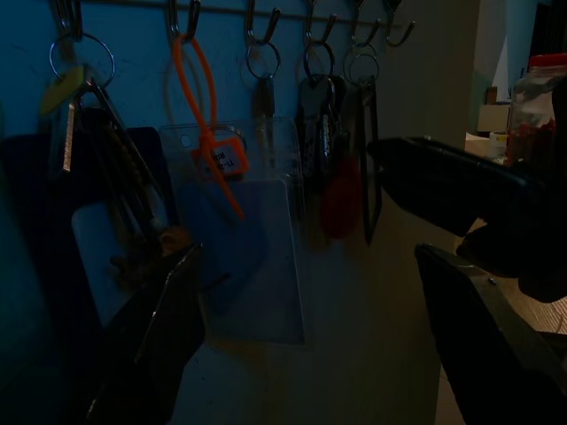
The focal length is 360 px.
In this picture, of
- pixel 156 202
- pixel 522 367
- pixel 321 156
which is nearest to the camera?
pixel 522 367

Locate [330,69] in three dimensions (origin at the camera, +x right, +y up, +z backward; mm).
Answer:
(25, 78, -190)

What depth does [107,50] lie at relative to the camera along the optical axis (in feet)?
0.33

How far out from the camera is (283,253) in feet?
0.45

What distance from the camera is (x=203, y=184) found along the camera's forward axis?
5.15 inches

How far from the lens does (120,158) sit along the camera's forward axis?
9.4 cm

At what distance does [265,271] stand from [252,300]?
0.02 metres

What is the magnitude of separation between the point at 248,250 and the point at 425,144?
10.7 centimetres

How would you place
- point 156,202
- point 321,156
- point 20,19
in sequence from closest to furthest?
1. point 20,19
2. point 156,202
3. point 321,156

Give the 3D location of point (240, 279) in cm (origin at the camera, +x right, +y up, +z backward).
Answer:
(-1.8, -2.7, -14.6)

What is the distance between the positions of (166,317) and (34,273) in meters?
0.05

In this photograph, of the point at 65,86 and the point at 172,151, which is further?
the point at 172,151

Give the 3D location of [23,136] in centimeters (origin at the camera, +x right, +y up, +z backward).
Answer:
(-6.5, 1.9, -8.6)

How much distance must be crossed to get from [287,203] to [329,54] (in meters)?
0.10

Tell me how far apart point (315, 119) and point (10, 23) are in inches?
4.92

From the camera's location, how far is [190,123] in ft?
0.40

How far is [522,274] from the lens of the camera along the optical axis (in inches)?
7.36

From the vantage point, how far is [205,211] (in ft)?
0.45

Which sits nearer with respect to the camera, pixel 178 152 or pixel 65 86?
pixel 65 86

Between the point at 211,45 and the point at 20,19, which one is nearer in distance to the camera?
the point at 20,19

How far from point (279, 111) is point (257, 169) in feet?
0.17

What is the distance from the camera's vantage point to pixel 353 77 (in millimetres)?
214

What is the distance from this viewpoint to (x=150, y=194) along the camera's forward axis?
0.11 meters
